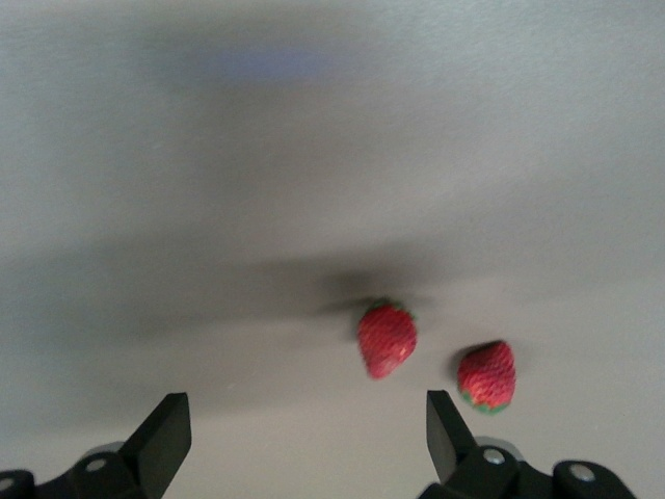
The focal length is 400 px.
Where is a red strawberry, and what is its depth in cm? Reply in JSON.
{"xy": [387, 327], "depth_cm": 19.7}
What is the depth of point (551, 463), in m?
0.284
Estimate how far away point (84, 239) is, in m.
0.191
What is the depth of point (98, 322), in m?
0.216
